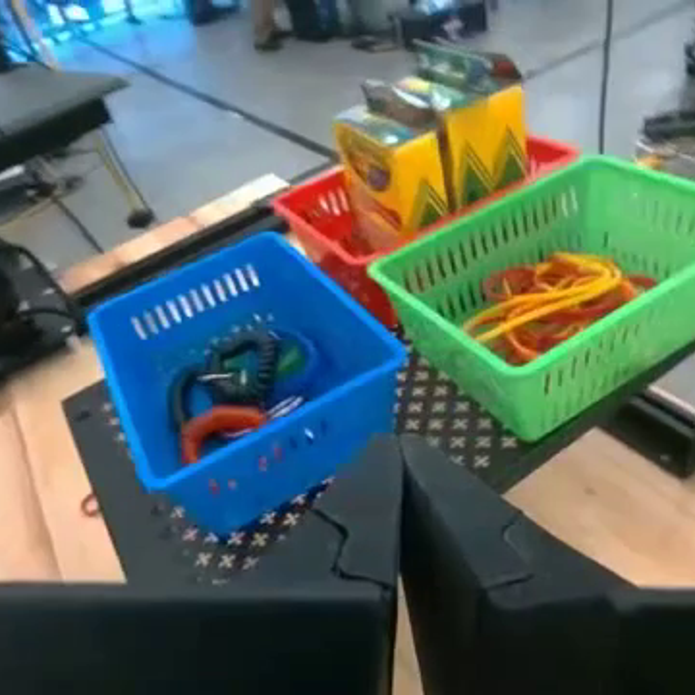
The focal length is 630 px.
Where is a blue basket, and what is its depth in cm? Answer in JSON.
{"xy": [250, 288], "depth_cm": 36.4}
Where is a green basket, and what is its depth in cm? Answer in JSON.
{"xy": [680, 230], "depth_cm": 30.8}
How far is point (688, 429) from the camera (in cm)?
40.0
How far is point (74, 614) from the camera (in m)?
0.03
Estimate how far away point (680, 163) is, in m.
2.33
